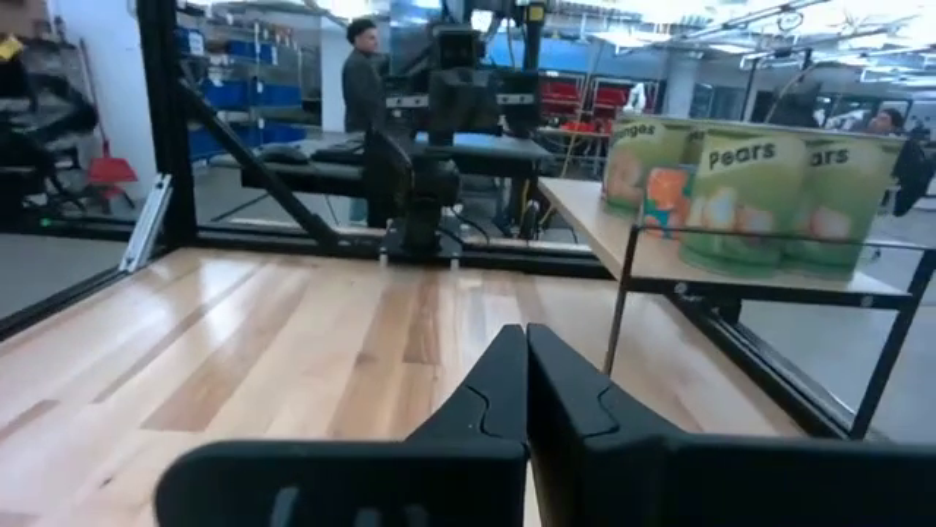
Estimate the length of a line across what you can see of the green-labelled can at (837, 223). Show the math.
Physical span ~ 9.6 cm
Edges: (826, 276), (856, 135)
Span in pixels = sqrt((856 - 826)**2 + (276 - 135)**2) = 144 px
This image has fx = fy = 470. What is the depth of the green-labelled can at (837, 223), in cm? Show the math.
Distance = focal length * physical span / span in pixels = 470 * 9.6 / 144 = 31.3 cm
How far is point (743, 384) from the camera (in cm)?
48.2
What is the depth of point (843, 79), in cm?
351.9
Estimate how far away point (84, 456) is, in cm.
31.3
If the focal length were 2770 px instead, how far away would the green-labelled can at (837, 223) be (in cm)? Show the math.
Distance = focal length * physical span / span in pixels = 2770 * 9.6 / 144 = 184.7 cm
